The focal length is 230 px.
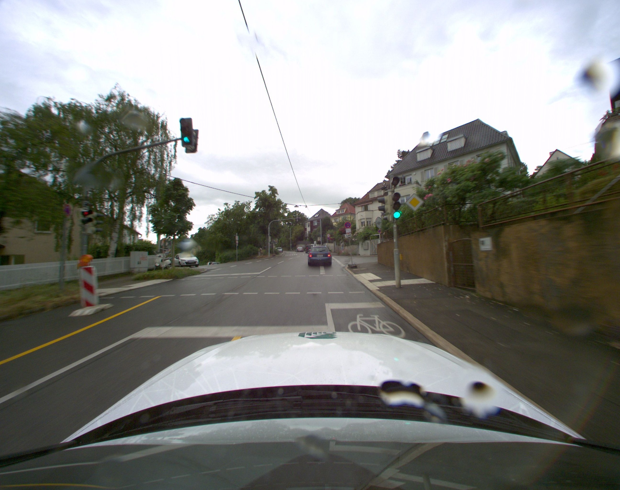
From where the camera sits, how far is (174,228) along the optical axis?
13220 mm

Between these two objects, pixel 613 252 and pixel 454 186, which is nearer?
pixel 613 252

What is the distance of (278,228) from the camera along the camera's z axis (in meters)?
45.9

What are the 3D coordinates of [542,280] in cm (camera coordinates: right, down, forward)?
(412, 66, 419)

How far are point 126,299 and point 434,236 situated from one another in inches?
405

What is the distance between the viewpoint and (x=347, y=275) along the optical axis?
1110cm

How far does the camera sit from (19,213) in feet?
19.9

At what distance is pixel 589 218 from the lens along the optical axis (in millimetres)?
3433

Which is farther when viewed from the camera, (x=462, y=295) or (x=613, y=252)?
(x=462, y=295)

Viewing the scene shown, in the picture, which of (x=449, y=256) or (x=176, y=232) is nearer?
(x=449, y=256)

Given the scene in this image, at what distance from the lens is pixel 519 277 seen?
469cm

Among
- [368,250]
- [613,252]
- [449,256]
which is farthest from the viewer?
[368,250]

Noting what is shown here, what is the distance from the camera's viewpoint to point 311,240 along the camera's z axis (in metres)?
74.2

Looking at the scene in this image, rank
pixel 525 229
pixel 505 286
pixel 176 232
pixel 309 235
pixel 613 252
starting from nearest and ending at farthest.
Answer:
pixel 613 252
pixel 525 229
pixel 505 286
pixel 176 232
pixel 309 235

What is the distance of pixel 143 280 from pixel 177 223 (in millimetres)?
3387

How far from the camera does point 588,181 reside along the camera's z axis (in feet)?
18.5

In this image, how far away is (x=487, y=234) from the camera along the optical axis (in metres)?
5.49

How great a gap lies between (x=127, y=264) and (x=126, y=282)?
4.80 metres

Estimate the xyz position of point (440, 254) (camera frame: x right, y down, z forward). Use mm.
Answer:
(4130, 341, 7631)

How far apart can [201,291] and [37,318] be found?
12.0 ft

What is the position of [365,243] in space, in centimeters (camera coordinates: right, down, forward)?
(660, 4, 3009)

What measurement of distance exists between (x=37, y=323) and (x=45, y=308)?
1.55 metres

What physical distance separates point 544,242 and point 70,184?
1859 cm
